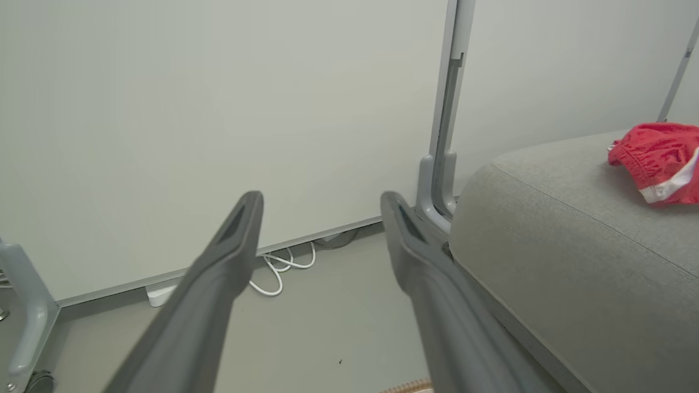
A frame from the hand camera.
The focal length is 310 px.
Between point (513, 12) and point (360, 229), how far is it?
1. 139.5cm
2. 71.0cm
2. 71.0cm
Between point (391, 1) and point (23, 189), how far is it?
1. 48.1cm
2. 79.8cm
2. 79.8cm
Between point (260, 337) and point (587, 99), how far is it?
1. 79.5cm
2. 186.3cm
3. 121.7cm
3. 121.7cm
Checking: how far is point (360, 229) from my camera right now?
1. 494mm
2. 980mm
2. 980mm
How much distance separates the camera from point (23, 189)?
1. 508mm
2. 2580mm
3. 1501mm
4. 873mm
1. 508mm
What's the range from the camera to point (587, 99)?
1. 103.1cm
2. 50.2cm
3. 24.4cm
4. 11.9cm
1. 103.1cm
